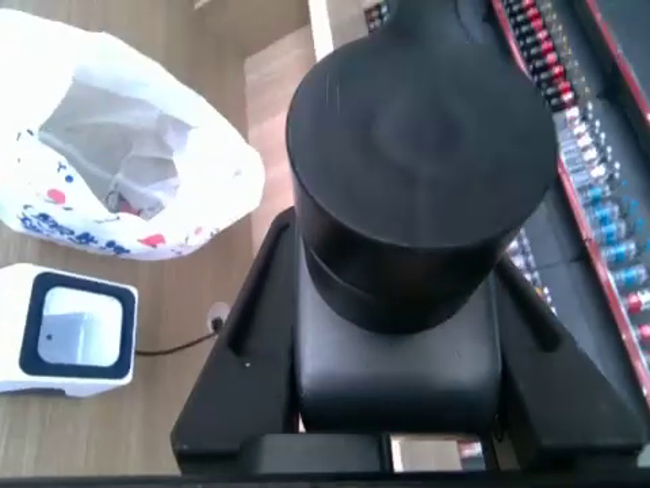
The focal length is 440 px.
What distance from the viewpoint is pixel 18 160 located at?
0.337 meters

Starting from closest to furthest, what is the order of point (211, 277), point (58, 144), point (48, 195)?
1. point (48, 195)
2. point (58, 144)
3. point (211, 277)

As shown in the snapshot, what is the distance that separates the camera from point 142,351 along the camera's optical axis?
49.5cm

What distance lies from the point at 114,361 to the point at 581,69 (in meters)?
2.693

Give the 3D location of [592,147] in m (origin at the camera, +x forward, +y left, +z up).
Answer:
(2.144, -1.323, 0.480)

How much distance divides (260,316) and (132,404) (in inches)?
17.90

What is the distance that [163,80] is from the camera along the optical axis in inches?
21.43

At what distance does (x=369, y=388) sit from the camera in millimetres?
77

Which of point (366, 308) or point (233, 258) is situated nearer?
point (366, 308)

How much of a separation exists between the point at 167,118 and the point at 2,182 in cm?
25.7

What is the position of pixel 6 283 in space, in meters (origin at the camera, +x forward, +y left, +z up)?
(0.355, 0.254, -0.032)

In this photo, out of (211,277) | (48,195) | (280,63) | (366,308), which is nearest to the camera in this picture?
(366,308)

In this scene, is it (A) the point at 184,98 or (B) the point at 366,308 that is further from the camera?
(A) the point at 184,98

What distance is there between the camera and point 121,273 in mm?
505

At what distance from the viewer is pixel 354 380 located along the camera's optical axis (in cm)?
7.7

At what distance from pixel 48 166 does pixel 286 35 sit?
677 millimetres

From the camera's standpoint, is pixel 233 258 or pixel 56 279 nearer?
pixel 56 279

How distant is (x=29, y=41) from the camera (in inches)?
14.25

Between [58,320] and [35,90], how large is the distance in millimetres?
183

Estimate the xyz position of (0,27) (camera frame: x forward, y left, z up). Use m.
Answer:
(0.374, 0.274, 0.183)

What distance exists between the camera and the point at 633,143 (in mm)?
2072

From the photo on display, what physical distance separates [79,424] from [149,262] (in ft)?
0.642

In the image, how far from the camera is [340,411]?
7.8cm
